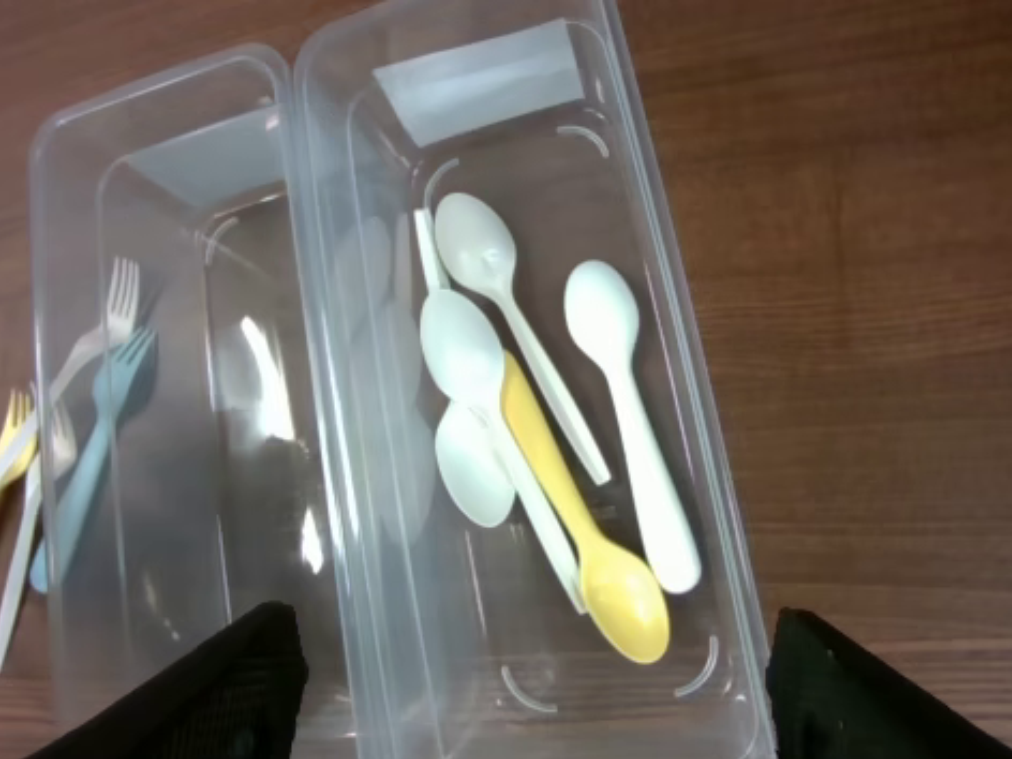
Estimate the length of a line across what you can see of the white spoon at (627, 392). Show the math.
True size ≈ 15.3 cm
Endpoints: (585, 265), (692, 586)
Apparent size = sqrt((692 - 585)^2 + (586 - 265)^2) = 338 px
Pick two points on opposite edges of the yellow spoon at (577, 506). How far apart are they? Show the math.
True size ≈ 15.0 cm
Endpoints: (506, 363), (655, 660)
Apparent size = sqrt((655 - 506)^2 + (660 - 363)^2) = 332 px
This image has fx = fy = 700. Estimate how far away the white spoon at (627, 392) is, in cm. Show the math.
Depth = focal length * true size / apparent size = 700 * 15.3 / 338 = 31.7 cm
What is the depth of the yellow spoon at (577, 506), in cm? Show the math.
Depth = focal length * true size / apparent size = 700 * 15.0 / 332 = 31.6 cm
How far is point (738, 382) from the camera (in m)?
0.322
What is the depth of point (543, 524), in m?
0.319
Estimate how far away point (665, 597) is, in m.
0.314
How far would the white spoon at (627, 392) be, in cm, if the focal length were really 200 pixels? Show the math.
Depth = focal length * true size / apparent size = 200 * 15.3 / 338 = 9.1 cm
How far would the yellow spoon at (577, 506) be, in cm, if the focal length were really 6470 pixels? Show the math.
Depth = focal length * true size / apparent size = 6470 * 15.0 / 332 = 292.3 cm
